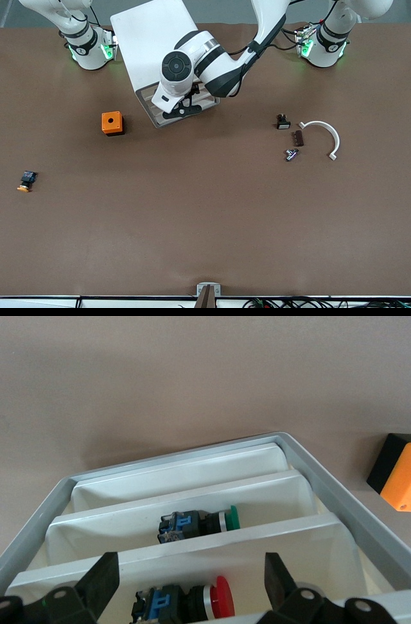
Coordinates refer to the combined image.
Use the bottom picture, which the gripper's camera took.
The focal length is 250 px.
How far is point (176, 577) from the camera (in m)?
0.199
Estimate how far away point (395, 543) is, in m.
0.150
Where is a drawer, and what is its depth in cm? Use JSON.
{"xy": [192, 483], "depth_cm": 31.2}
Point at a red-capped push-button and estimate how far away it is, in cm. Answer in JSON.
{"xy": [186, 603], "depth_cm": 19.2}
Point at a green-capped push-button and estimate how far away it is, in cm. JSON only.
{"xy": [199, 523], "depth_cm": 24.0}
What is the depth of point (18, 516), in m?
0.360
